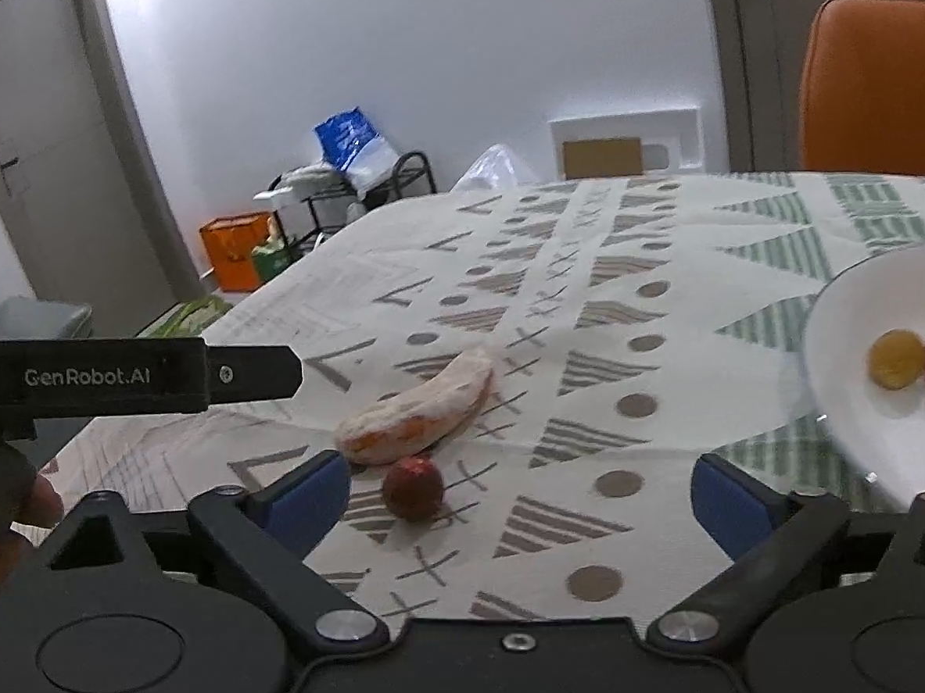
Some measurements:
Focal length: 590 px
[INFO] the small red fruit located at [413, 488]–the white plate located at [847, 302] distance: 19.9 cm
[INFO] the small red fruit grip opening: 2.5 cm
